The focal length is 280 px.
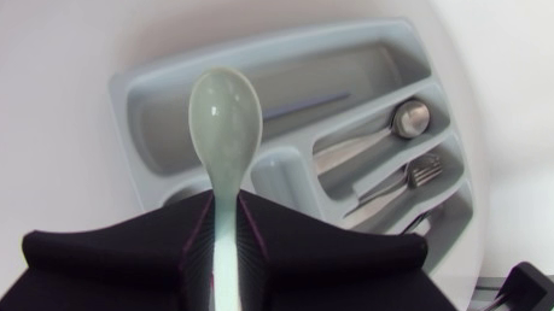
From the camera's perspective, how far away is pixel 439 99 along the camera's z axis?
0.994 ft

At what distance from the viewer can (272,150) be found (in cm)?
19.7

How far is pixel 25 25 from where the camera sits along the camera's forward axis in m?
0.155

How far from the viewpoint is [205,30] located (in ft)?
0.779

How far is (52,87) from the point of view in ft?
0.549

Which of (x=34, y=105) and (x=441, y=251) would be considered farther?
(x=441, y=251)

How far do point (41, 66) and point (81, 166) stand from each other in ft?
0.330

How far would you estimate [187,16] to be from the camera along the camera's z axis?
9.11 inches

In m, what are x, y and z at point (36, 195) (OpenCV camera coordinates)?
(-0.183, 0.039, 0.152)

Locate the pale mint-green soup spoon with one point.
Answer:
(225, 119)

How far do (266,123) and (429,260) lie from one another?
0.243m

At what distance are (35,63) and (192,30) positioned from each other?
6.08 inches

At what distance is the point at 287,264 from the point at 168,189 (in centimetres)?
14.2

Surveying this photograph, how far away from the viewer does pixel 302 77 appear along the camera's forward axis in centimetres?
27.3

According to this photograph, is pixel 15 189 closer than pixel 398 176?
Yes

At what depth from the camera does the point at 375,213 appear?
283mm

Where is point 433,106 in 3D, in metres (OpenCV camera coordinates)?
(0.207, -0.056, 0.313)

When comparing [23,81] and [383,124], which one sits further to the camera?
[383,124]
